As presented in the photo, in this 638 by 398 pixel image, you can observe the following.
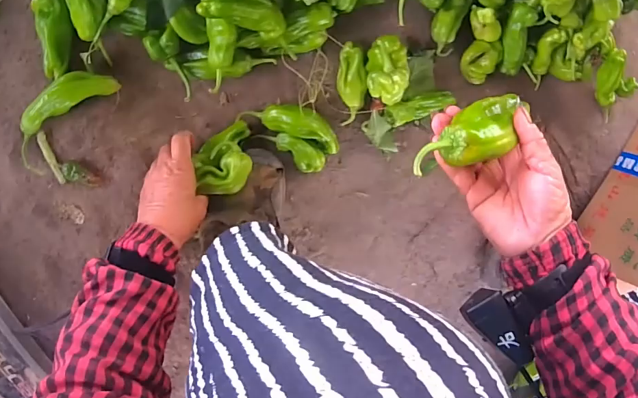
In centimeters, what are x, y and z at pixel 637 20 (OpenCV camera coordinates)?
(58.5, -32.5, 56.1)

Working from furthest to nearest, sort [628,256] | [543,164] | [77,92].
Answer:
[628,256] → [77,92] → [543,164]

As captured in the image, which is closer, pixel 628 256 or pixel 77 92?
pixel 77 92

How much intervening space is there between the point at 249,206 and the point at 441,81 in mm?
307

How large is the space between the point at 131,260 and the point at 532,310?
341mm

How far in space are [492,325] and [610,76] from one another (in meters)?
0.505

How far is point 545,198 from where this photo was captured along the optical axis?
0.278m

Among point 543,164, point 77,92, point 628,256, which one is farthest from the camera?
point 628,256

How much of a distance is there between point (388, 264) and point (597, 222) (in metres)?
0.365

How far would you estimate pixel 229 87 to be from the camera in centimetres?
50.4

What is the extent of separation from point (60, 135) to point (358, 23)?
1.327 ft

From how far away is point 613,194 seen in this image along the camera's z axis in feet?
1.953

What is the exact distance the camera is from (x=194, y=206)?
1.408 feet

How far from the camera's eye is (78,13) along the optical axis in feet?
1.196

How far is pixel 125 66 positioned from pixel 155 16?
0.083m

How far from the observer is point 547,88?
0.593m

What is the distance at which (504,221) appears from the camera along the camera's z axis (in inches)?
11.62

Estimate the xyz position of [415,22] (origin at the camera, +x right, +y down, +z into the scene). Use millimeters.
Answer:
(126, -236, 519)

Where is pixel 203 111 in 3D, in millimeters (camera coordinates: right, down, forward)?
(-144, -105, 499)

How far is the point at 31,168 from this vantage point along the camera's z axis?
0.433 m

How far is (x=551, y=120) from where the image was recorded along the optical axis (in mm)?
615
